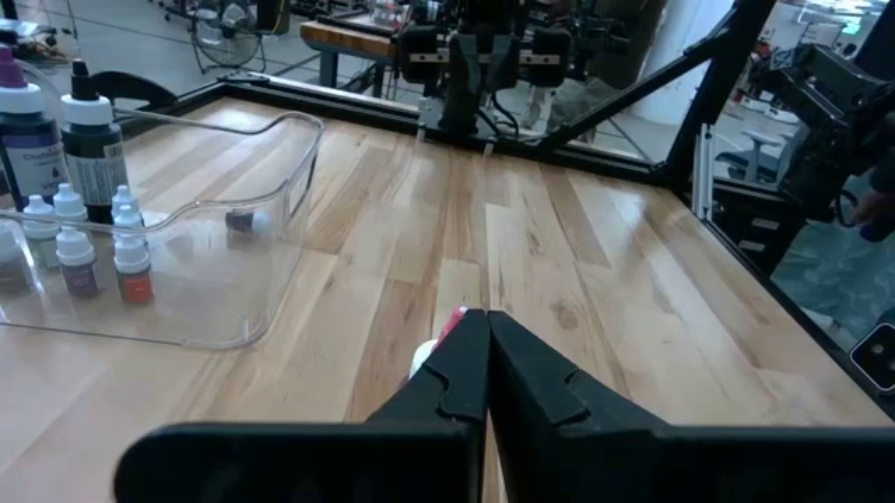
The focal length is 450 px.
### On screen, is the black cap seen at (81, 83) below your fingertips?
No.

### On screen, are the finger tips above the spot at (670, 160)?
No.

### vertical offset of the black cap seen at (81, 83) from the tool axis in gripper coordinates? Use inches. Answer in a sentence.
The TCP, moving up or down in the gripper's frame to center on the black cap seen at (81, 83), needs to go 2.5 inches up.

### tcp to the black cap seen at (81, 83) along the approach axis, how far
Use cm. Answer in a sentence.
In the gripper's forward direction, the gap from the tips to the black cap seen at (81, 83) measures 23.0 centimeters.

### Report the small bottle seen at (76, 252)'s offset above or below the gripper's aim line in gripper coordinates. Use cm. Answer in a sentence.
The up/down move of the end effector in its own frame that lines it up with the small bottle seen at (76, 252) is 3.3 centimeters down.

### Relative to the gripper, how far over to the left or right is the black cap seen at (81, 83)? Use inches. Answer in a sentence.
The side offset from the fingertips to the black cap seen at (81, 83) works out to 10.3 inches left.

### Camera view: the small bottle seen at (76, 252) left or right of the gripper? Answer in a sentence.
To grasp the small bottle seen at (76, 252), the jaws have to slide left.

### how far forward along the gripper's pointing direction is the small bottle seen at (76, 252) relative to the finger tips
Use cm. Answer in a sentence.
The along-axis distance from the fingertips to the small bottle seen at (76, 252) works out to 15.4 centimeters.

